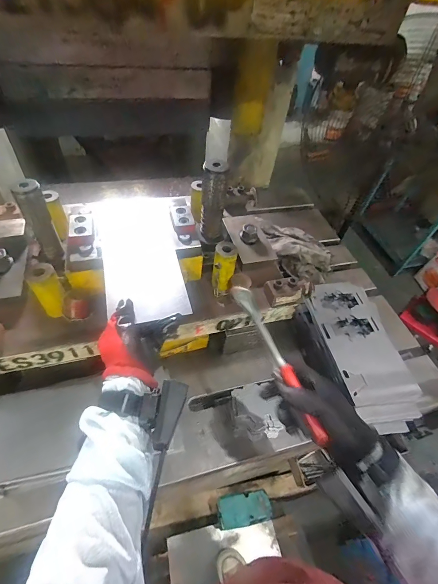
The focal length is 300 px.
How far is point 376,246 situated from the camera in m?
2.53

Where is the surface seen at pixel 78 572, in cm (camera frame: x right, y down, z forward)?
(-10.8, 21.5, 23.2)

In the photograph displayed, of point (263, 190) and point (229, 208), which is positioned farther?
point (263, 190)

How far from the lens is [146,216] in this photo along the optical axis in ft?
1.95

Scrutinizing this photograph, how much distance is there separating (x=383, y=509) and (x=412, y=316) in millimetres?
926

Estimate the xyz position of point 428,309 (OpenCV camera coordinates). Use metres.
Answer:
(0.717, 0.060, 1.034)

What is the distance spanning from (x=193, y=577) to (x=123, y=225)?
3.942 feet

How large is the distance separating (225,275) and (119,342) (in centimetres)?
24.5

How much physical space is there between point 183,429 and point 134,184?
3.896 feet

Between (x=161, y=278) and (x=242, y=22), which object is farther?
(x=161, y=278)

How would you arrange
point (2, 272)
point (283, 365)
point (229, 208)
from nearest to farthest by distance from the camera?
point (283, 365)
point (2, 272)
point (229, 208)

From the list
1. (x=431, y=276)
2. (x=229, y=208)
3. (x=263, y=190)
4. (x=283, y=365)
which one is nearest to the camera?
(x=283, y=365)

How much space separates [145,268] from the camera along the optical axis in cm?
50.7

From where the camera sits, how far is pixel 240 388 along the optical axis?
59.3 centimetres

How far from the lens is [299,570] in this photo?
51.1 centimetres

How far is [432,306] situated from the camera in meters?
1.02

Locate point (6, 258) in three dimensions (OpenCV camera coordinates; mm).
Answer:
(-385, -61, 549)

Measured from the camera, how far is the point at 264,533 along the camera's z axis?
1125 millimetres

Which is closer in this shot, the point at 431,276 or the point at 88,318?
the point at 88,318

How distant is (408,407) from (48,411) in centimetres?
64.5

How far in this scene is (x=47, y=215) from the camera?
1.631 ft

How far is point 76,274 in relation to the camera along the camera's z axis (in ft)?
1.71

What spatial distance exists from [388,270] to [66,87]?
9.048 feet
